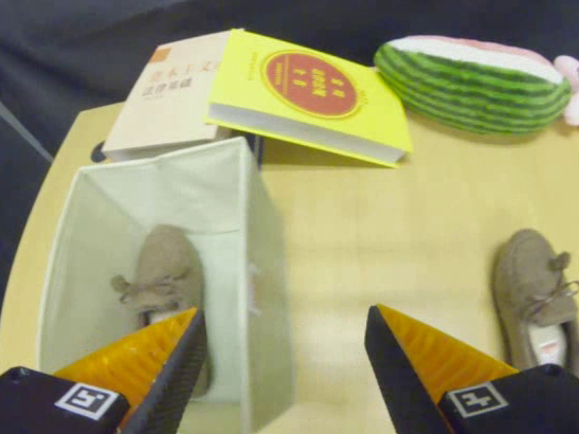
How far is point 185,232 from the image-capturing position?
1.405 feet

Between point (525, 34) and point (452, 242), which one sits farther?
point (525, 34)

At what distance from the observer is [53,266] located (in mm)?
256

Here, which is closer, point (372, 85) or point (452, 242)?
point (452, 242)

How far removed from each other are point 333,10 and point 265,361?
0.627 meters

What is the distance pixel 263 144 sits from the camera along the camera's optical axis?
0.503 m

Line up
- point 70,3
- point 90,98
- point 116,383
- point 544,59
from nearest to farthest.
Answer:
point 116,383 → point 544,59 → point 70,3 → point 90,98

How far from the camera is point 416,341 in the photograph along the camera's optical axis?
11.5cm

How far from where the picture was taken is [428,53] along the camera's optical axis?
36.2 centimetres

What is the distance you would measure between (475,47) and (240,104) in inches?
12.62

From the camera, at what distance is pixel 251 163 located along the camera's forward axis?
29.1 cm

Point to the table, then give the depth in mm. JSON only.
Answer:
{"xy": [359, 236], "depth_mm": 404}

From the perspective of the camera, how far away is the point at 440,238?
1.252 feet

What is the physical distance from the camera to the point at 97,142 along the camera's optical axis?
59.6 centimetres

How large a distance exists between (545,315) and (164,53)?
69.1cm

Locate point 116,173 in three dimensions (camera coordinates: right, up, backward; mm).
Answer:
(-175, 47, -313)

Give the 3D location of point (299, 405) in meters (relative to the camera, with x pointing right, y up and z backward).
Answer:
(0.011, -0.231, -0.306)

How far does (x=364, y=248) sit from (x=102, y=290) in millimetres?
301
